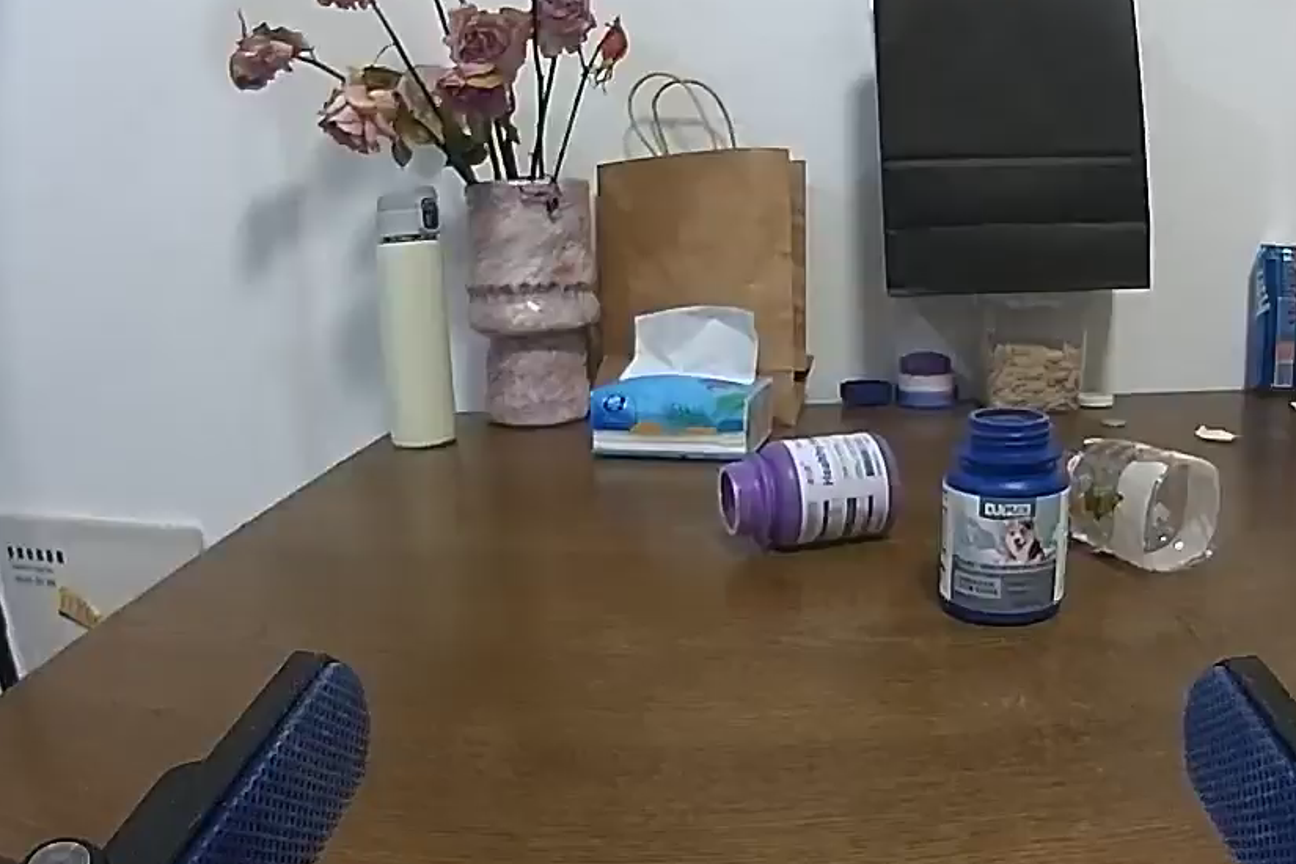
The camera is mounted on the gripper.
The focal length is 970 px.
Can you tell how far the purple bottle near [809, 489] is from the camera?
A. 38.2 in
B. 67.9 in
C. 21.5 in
C
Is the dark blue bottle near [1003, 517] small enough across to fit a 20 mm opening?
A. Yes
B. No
B
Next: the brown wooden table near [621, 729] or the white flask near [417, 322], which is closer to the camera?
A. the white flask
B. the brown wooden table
B
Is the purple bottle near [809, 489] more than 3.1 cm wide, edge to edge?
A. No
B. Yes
B
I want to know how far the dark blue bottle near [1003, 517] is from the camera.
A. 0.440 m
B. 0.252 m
A
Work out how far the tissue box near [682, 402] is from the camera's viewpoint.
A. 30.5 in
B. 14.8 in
A
